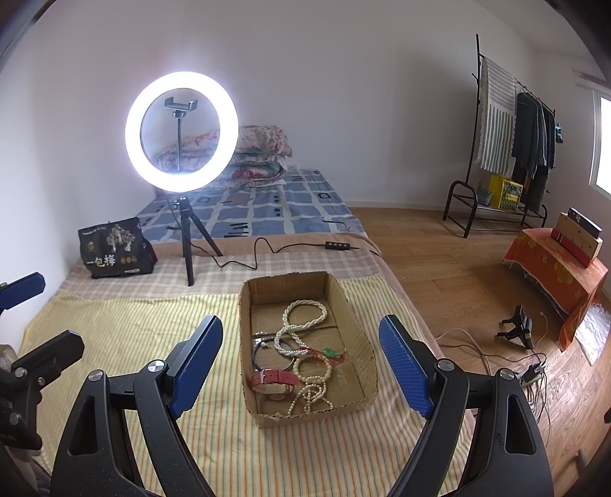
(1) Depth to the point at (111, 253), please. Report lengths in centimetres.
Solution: 48.3cm, roughly.
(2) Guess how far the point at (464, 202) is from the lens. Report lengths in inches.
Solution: It's roughly 57.4in from the lens.
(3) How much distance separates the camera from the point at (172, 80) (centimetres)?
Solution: Around 30.3cm.
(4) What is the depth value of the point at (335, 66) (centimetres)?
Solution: 125.0cm from the camera.
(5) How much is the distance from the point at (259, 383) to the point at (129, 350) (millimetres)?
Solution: That's roughly 277mm.
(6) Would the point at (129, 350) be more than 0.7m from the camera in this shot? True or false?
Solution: false
